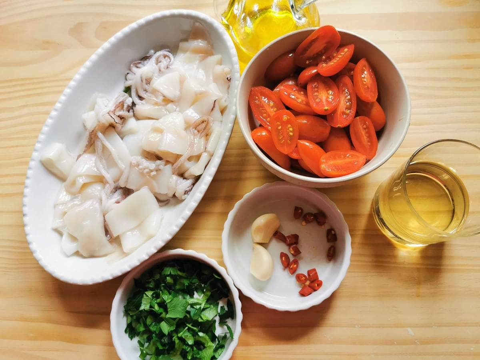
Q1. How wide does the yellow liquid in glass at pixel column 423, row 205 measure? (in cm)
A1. In reality, the yellow liquid in glass at pixel column 423, row 205 is 7.0 cm wide.

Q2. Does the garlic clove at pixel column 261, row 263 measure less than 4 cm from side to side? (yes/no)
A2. Yes.

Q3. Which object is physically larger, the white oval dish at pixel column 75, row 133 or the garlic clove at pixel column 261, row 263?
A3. If the garlic clove at pixel column 261, row 263 and the white oval dish at pixel column 75, row 133 were placed side by side, the bigger would be the white oval dish.

